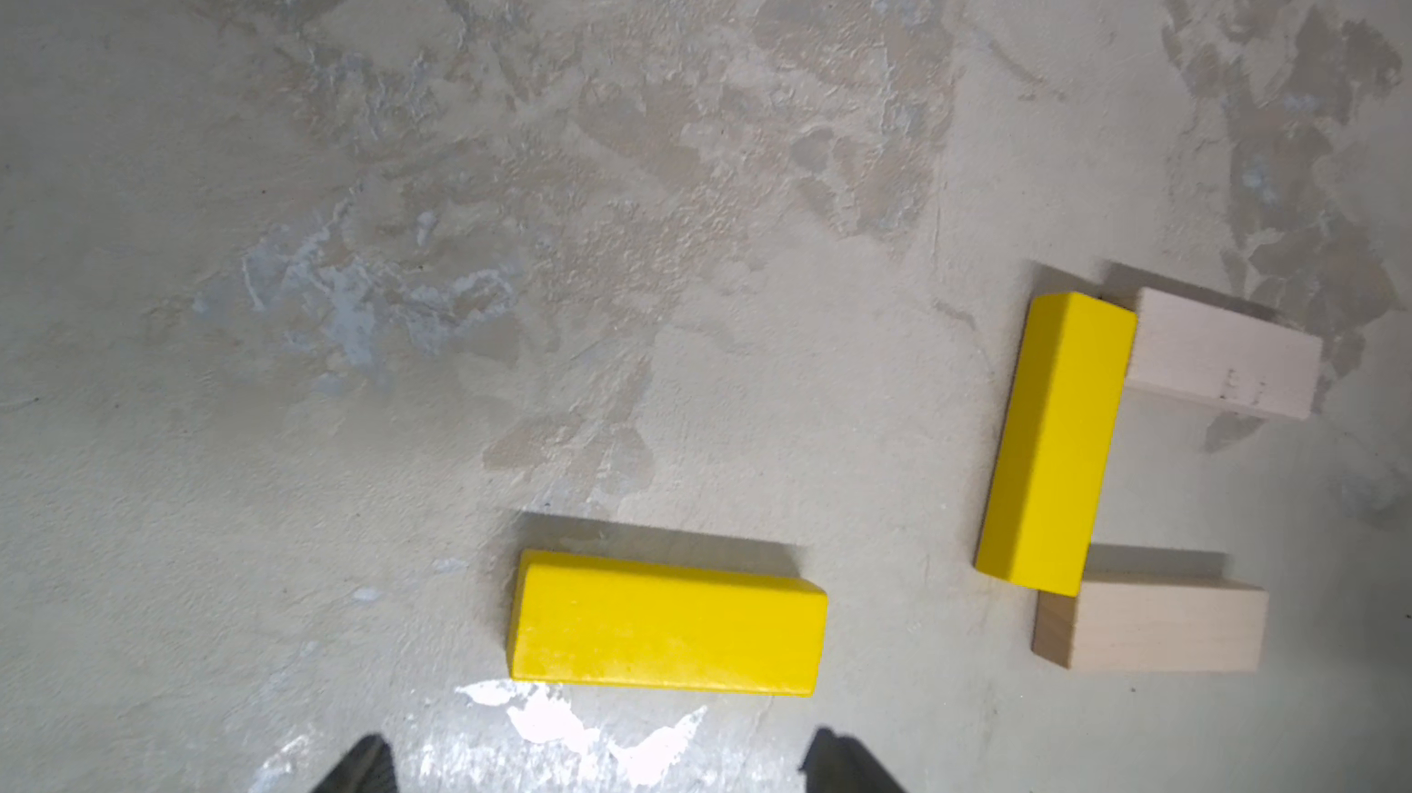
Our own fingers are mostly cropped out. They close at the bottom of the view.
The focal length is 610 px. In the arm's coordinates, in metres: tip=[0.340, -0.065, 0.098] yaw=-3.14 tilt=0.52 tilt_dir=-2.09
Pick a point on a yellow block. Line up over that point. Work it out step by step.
Yellow block: pixel (635, 625)
Where the gripper would land: (551, 620)
Offset right in the image ≈ 0.023 m
Offset up in the image ≈ -0.003 m
Image right, in the arm's axes = (cos(yaw), sin(yaw)) = (cos(-3.14), sin(-3.14)) = (-1.000, -0.002)
Image up, in the arm's axes = (-sin(yaw), cos(yaw)) = (0.002, -1.000)
Move = offset right × image right + offset up × image up = 0.023 × (-1.000, -0.002) + (-0.003) × (0.002, -1.000) = (-0.023, 0.003) m
Goal = tip + move = (0.340, -0.065) + (-0.023, 0.003) = (0.317, -0.062) m
Length of the move = √((-0.023)² + 0.003²) = 0.023 m
Already lined up (within 0.02 m)? 0.023 ≥ 0.02, so no
